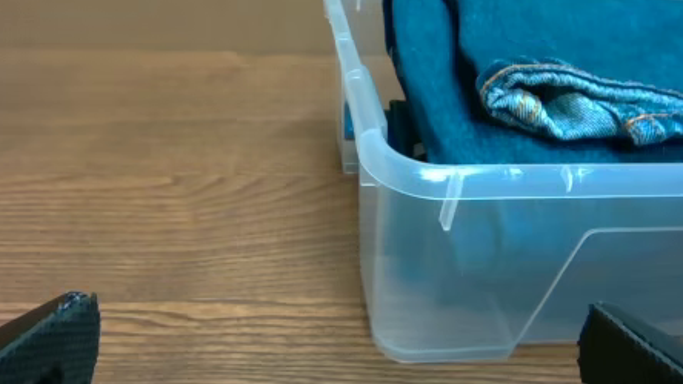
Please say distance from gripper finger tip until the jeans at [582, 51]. 11.2 in.
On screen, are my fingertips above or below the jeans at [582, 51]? Below.
